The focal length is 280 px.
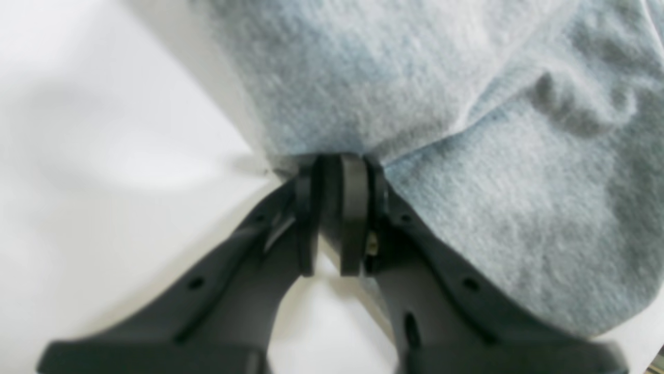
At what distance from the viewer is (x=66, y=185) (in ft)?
0.318

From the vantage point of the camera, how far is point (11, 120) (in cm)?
9.2

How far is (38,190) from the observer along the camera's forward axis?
96 mm

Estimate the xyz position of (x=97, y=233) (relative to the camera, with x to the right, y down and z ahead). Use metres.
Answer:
(-0.086, 0.016, 0.100)

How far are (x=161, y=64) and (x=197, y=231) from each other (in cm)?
6.1

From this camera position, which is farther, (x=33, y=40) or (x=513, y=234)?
(x=513, y=234)

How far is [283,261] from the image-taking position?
0.289 ft

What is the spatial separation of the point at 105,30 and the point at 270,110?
0.194 ft

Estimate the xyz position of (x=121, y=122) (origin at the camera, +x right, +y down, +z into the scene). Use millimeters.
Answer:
(-75, -24, 97)

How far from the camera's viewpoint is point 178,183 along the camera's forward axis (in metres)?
0.103

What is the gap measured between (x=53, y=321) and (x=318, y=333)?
0.325ft

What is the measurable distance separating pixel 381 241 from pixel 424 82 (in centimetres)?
6.5

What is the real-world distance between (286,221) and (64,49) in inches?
3.72

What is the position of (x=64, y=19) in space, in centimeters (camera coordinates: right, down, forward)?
(-9.0, -5.7, 9.1)

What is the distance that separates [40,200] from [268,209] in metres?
0.082

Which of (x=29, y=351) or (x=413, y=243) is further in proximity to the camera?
(x=29, y=351)

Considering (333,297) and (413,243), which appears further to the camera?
(333,297)

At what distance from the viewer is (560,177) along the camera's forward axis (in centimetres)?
13.7

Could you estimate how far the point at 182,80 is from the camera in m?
0.100

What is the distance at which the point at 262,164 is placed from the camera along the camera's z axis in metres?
0.110

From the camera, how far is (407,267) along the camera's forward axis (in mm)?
78
